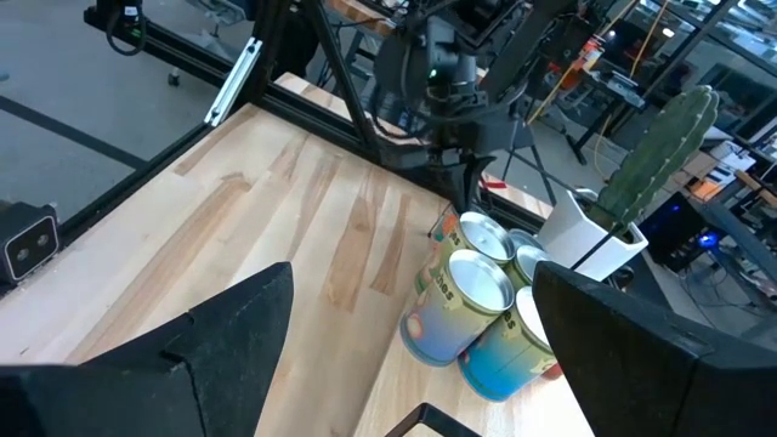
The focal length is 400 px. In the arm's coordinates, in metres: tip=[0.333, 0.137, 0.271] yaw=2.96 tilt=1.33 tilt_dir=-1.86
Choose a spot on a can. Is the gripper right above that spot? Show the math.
Can: pixel (468, 295)
Where the gripper would land: below the picture
Gap right in the picture ≈ 0.119 m
Gap up in the picture ≈ 0.152 m
Picture right, in the arm's axes = (cos(yaw), sin(yaw)) = (cos(2.96), sin(2.96)) = (-0.984, 0.181)
Picture up, in the arm's axes = (-sin(yaw), cos(yaw)) = (-0.181, -0.984)
Move = gap right · picture right + gap up · picture up = 0.119 · (-0.984, 0.181) + 0.152 · (-0.181, -0.984) = (-0.145, -0.128) m
Goal = tip + move = (0.333, 0.137) + (-0.145, -0.128) = (0.188, 0.009) m
Distance to move = √((-0.145)² + (-0.128)²) = 0.193 m
Lined up (within 0.02 m)? 0.193 ≥ 0.02, so no
